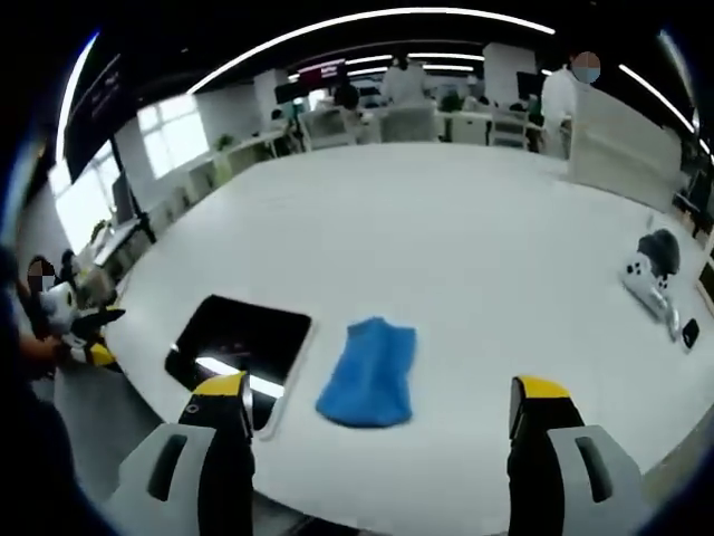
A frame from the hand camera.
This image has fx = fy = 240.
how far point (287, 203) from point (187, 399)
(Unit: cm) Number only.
51.8
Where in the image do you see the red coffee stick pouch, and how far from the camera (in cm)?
can't see any red coffee stick pouch
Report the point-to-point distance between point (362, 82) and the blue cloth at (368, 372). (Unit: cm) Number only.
573.9
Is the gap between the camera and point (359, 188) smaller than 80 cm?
yes
